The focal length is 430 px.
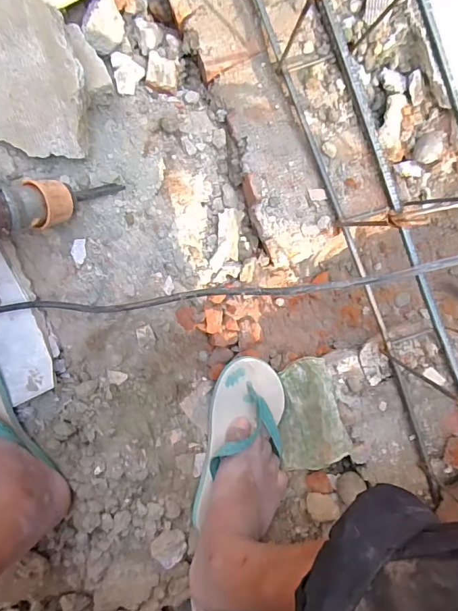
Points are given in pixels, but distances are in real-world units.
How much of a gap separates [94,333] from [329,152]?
390 mm

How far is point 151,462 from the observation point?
0.586m

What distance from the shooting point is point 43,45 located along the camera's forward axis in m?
0.484

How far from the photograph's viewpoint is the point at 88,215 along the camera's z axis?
1.885 ft

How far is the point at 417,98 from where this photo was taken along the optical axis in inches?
21.83

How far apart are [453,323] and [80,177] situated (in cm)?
58.5

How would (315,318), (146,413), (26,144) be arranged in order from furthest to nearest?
(315,318)
(146,413)
(26,144)

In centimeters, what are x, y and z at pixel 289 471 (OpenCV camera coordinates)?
(9.0, 25.0, 63.6)

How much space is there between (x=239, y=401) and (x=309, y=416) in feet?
0.343

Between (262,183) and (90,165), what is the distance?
23.0 cm

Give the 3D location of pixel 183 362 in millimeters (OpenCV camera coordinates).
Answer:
(-69, 87, 640)

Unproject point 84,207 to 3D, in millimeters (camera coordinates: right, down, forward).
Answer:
(-193, -130, 572)

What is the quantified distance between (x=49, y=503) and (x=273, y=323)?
39.6 cm

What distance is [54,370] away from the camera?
0.542 m

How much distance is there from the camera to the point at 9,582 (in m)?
0.608

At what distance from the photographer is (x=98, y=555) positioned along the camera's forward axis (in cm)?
59.8

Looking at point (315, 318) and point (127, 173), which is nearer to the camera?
point (127, 173)

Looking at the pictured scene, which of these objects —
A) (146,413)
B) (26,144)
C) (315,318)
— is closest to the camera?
(26,144)

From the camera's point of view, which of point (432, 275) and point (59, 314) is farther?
point (432, 275)

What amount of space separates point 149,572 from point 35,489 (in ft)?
0.753

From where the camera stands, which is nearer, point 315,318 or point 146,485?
point 146,485

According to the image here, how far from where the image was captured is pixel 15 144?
534 mm

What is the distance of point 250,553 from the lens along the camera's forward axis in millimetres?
488
